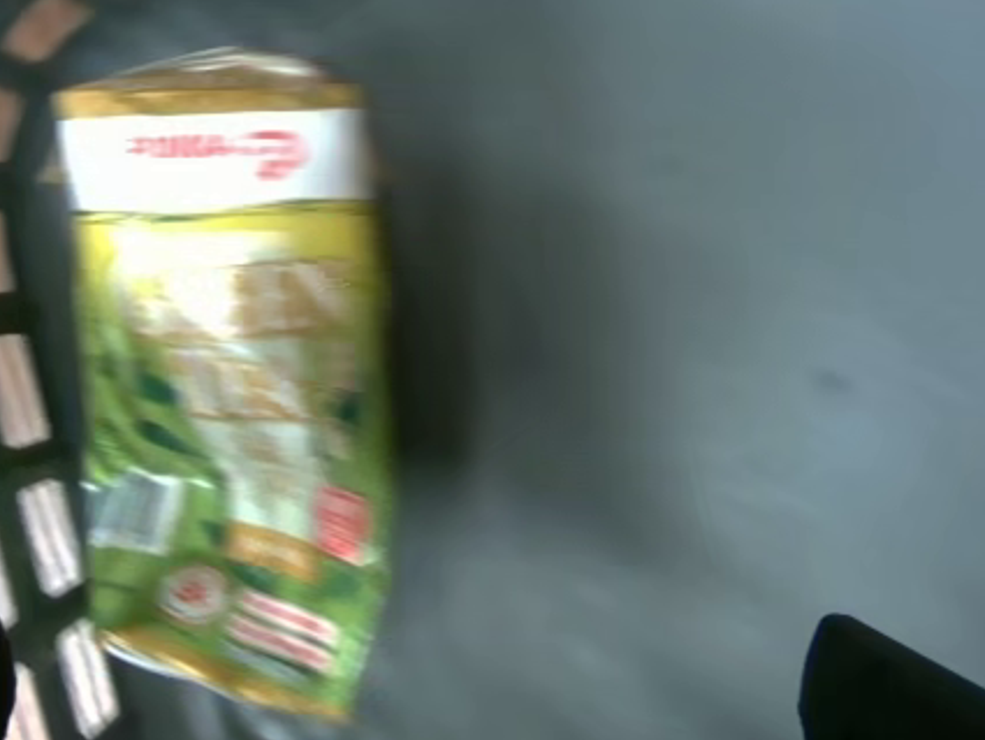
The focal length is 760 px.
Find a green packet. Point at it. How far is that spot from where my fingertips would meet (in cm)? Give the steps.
Where the fingertips would meet: pixel (386, 659), depth ≈ 9.5 cm
Green packet: pixel (214, 156), depth ≈ 13.7 cm
Ahead = object depth − fingertip depth = 13.7 − 9.5 = 4.2 cm
Right of the fingertips ≈ -3.2 cm
Down from the fingertips ≈ -7.7 cm
Straight-line distance = √(ahead² + right² + down²) = √(4.2² + (-3.2)² + (-7.7)²) = 9.3 cm
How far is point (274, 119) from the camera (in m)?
0.137
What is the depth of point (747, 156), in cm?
16.5
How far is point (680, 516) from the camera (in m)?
0.176
